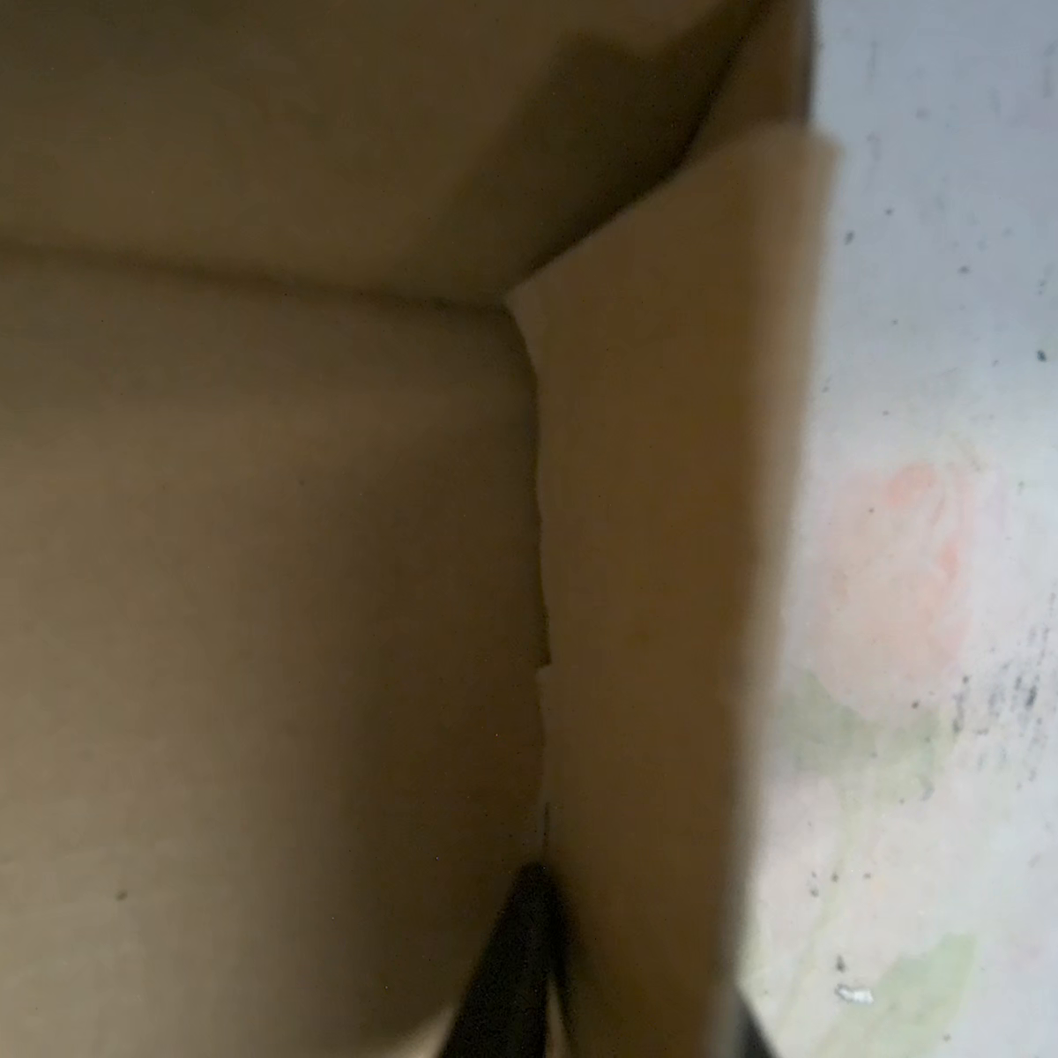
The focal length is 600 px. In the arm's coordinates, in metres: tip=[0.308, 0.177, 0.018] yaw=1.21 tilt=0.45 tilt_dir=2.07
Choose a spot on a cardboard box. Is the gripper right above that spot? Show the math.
Cardboard box: at (163, 465)
Going straight down, the gripper lands at: (586, 896)
Gap right in the image ≈ -0.053 m
Gap up in the image ≈ 0.063 m
Image right, in the arm's axes = (cos(yaw), sin(yaw)) = (cos(1.21), sin(1.21)) = (0.353, 0.936)
Image up, in the arm's axes = (-sin(yaw), cos(yaw)) = (-0.936, 0.353)
Move = gap right * image right + gap up * image up = -0.053 * (0.353, 0.936) + 0.063 * (-0.936, 0.353) = (-0.078, -0.027) m
New position = tip + move = (0.308, 0.177) + (-0.078, -0.027) = (0.230, 0.150) m
Distance to move = sqrt((-0.078)^2 + (-0.027)^2) = 0.083 m
Lined up (within 0.02 m)? 0.083 >= 0.02, so no
